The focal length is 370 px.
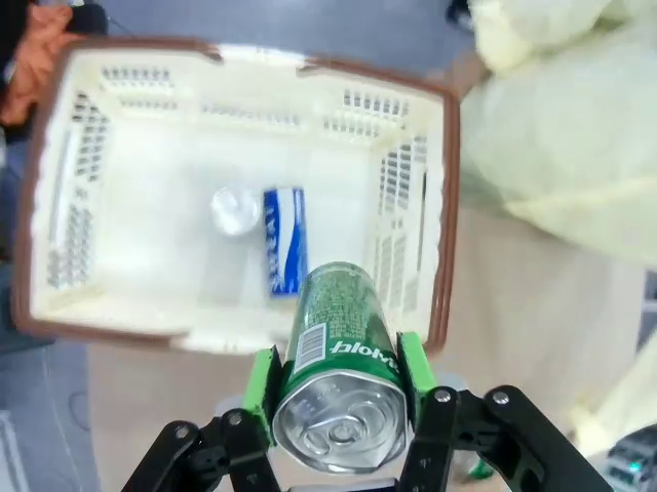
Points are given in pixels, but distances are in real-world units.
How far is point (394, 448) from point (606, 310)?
37.07 inches

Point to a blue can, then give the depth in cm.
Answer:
(282, 241), 45.2 cm

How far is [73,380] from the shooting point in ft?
3.579

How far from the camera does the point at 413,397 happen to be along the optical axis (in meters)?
0.113

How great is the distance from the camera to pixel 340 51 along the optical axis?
1269 mm

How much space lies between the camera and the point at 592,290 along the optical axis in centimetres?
73.5

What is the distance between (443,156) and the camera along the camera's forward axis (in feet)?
1.103

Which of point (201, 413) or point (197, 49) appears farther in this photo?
point (201, 413)

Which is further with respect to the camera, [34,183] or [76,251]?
[76,251]

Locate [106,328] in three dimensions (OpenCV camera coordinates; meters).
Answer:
(-0.176, 0.061, 0.267)

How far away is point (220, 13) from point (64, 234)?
117.9 cm

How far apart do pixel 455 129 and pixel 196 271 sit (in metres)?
0.345

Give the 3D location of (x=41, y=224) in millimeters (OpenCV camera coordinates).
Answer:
(-244, -25, 260)

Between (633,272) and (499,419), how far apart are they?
1092mm

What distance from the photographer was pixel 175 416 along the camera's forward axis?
0.430 metres

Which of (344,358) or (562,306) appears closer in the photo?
(344,358)

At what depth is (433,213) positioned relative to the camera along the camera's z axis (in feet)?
1.112

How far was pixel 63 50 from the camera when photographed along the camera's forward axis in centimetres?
23.6
